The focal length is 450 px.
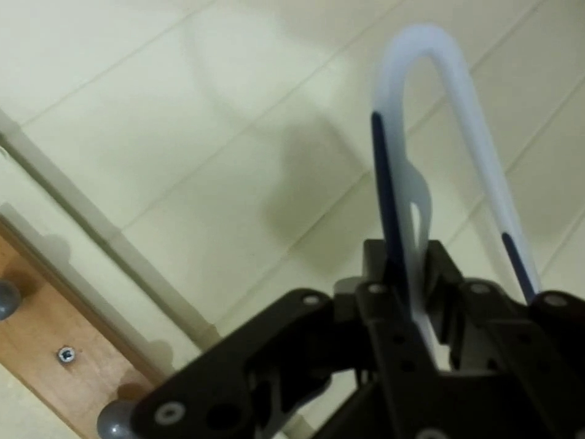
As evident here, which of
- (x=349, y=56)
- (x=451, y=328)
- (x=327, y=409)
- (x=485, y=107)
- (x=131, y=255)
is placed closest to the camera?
(x=451, y=328)

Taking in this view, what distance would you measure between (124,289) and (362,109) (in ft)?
0.710

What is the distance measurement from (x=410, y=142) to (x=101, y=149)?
8.96 inches

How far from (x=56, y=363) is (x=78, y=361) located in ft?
0.034

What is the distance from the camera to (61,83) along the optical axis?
0.290 metres

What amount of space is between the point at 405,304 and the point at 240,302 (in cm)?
16.5

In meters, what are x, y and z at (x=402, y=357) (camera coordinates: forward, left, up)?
(0.090, -0.022, -0.028)

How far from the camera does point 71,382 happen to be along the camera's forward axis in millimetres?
237

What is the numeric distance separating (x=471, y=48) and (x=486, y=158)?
10.4 centimetres

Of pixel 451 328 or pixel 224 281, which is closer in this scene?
pixel 451 328

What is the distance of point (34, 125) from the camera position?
0.281 metres

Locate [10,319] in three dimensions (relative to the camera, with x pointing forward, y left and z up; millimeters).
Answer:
(235, 141, -50)

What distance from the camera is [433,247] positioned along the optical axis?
6.19 inches

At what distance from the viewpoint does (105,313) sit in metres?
0.257

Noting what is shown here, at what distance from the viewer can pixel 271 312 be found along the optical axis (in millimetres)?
115

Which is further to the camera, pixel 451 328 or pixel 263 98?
pixel 263 98

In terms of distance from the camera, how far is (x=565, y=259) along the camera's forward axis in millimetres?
390

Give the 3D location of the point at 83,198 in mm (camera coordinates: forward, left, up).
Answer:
(282, 126, 13)

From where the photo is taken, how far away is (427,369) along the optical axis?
8.7 cm

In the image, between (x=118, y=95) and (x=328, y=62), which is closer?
(x=118, y=95)

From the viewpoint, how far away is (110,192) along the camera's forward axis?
0.287m

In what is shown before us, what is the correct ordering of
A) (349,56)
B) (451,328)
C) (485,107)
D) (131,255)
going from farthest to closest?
(485,107) > (349,56) > (131,255) > (451,328)
